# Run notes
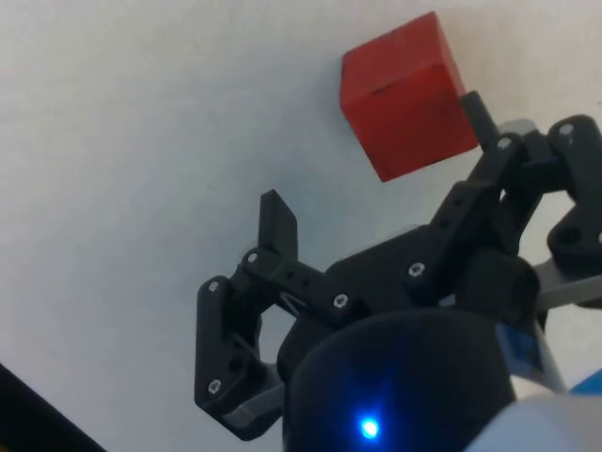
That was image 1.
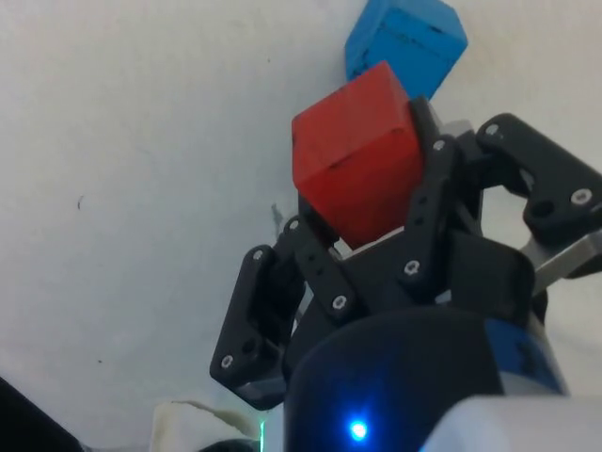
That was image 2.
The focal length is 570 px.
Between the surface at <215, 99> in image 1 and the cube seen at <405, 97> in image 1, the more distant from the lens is the surface at <215, 99> in image 1.
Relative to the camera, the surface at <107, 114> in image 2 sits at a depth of 0.404 meters.
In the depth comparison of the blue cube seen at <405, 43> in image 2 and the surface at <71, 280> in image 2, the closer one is the blue cube seen at <405, 43> in image 2.
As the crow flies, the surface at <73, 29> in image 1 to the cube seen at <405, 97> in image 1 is 0.175 meters.
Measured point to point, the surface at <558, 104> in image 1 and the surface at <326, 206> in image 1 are 0.141 meters apart.
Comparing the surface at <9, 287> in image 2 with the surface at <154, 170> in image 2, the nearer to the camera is the surface at <154, 170> in image 2.
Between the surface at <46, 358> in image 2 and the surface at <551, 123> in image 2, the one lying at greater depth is the surface at <46, 358> in image 2.
